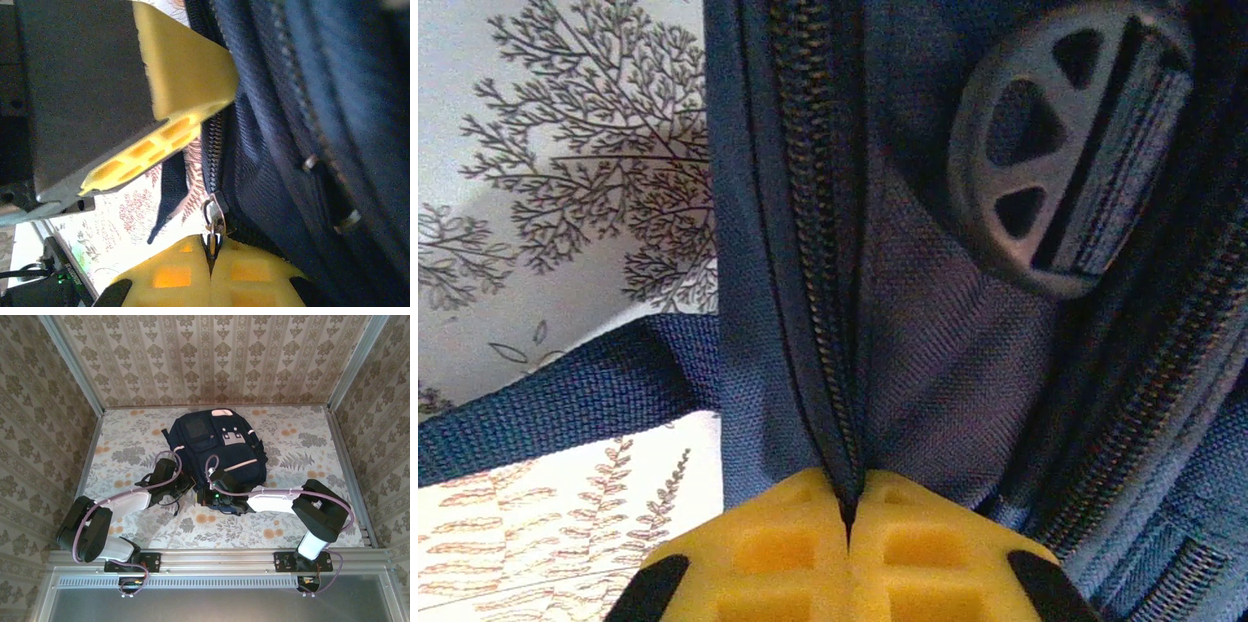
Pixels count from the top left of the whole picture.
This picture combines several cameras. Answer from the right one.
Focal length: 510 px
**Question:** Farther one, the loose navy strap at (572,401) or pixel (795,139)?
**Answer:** loose navy strap at (572,401)

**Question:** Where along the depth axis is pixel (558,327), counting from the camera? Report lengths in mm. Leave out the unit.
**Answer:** 106

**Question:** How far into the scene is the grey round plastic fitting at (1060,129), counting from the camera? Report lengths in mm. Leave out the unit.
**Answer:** 75

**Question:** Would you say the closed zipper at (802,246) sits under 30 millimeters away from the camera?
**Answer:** no

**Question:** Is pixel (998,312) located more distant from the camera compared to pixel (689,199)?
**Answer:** no

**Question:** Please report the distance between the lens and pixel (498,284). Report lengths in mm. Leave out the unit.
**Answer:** 96

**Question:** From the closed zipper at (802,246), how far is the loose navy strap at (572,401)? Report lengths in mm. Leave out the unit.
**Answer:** 63

